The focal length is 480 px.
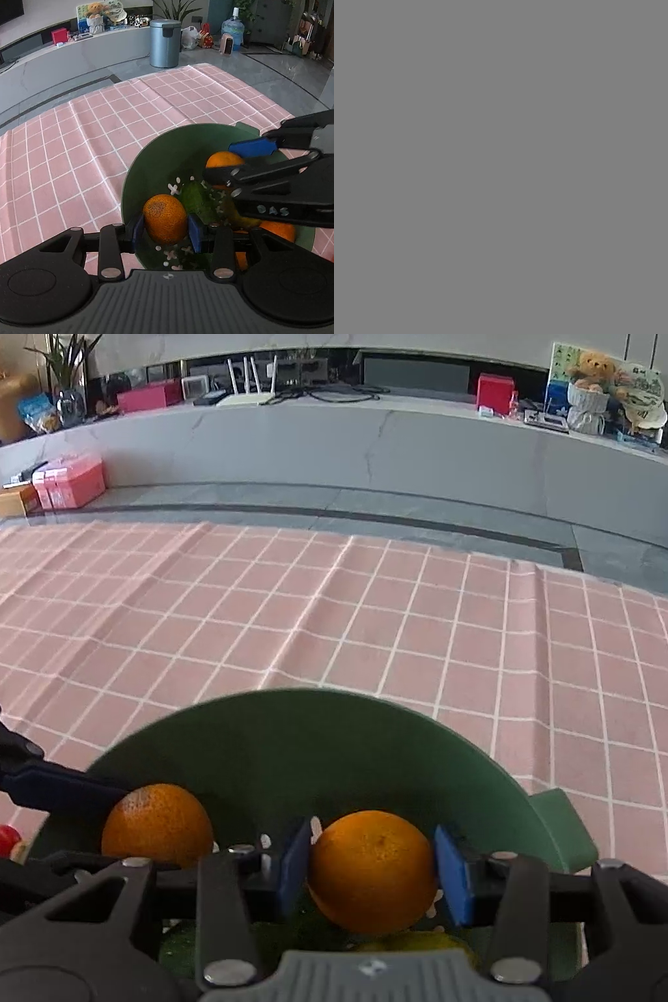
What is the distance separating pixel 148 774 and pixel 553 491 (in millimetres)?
1545

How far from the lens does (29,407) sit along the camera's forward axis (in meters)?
1.74

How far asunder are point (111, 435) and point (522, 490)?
1.58 meters

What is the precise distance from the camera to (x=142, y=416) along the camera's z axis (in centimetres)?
162.9

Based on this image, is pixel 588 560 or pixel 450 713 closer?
pixel 450 713

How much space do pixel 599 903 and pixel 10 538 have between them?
75.9 centimetres

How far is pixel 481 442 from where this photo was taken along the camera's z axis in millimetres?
1361

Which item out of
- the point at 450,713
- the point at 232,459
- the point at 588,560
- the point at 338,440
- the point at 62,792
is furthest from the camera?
the point at 232,459

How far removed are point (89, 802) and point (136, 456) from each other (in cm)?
195.9

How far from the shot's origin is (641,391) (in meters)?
1.19

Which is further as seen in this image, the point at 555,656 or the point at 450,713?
the point at 555,656

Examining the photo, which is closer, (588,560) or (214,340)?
(588,560)

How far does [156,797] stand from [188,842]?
2.0 cm

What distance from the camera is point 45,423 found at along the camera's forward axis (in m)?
1.76

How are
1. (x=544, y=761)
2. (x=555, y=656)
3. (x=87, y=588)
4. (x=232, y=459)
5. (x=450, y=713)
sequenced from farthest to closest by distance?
(x=232, y=459) > (x=87, y=588) > (x=555, y=656) > (x=450, y=713) > (x=544, y=761)

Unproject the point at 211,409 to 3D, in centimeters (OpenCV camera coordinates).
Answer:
(-44.8, -92.4, 153.3)

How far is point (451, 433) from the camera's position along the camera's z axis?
137.6 centimetres

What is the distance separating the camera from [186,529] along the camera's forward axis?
0.51m

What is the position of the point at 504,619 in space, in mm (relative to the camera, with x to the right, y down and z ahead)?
(132, -40, 365)

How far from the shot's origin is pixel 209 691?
12.52 inches

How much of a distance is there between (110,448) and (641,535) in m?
2.03

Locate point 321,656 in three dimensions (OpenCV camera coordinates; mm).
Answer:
(-9, -8, 338)

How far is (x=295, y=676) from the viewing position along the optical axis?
32.4 centimetres
